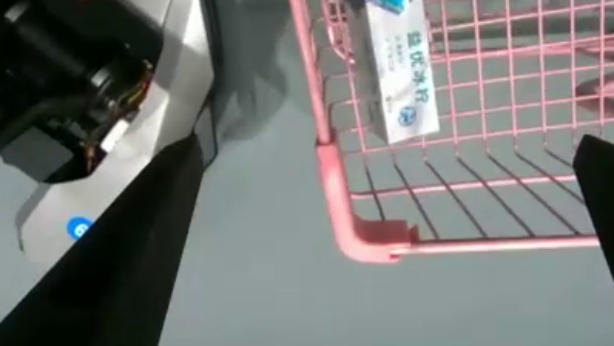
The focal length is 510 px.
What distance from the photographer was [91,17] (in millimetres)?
764

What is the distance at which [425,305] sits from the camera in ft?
3.927

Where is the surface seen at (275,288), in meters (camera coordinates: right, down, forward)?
(-0.079, 0.278, 1.217)

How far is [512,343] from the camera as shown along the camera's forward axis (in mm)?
1221

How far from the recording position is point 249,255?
1.187 meters

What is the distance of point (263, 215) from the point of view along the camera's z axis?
114.0 centimetres

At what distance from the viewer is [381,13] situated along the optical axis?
334mm

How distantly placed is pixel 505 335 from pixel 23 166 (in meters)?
1.140

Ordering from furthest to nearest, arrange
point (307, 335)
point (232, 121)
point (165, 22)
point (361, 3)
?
point (307, 335), point (232, 121), point (165, 22), point (361, 3)

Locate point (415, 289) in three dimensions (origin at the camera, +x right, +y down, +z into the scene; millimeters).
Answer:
(254, 279, 1183)

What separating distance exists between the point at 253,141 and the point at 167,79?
0.304 meters

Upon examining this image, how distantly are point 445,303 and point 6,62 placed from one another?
1.002 metres

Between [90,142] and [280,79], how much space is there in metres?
0.373

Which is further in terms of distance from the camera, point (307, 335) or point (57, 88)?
point (307, 335)

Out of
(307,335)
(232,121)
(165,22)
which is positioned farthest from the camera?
(307,335)

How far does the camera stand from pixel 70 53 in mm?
824

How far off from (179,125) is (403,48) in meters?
0.559

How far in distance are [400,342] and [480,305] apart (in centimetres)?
22.1

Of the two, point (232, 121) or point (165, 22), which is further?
point (232, 121)

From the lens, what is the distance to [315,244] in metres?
1.159

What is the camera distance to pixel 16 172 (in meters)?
1.112

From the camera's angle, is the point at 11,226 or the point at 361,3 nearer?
the point at 361,3

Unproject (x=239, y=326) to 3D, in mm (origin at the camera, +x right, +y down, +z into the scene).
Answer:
(-170, 385, 1273)
